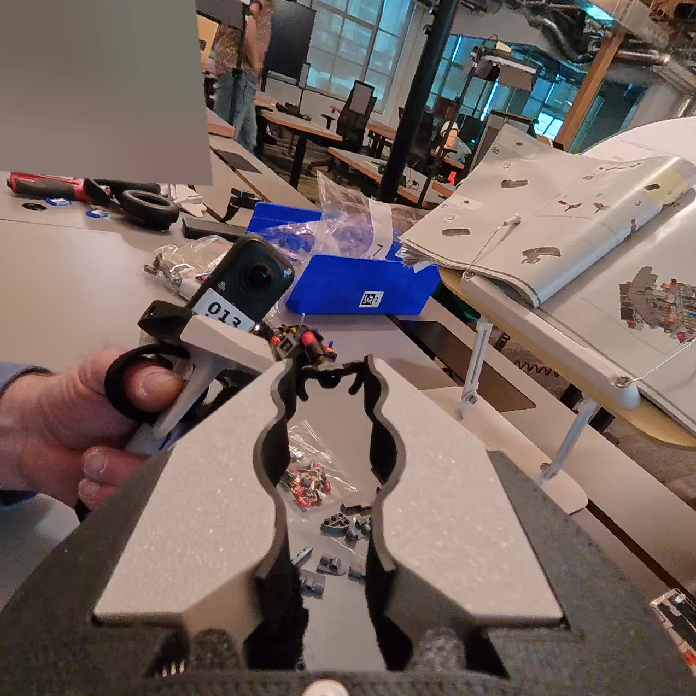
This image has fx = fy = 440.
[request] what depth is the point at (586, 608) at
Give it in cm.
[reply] 6.1 cm
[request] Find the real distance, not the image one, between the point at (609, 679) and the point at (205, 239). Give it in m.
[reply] 0.796 m
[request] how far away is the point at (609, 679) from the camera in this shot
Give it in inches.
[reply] 2.1 in
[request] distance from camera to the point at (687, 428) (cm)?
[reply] 33.6 cm
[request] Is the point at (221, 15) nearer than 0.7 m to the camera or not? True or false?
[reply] false
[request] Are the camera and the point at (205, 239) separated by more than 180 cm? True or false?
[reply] false
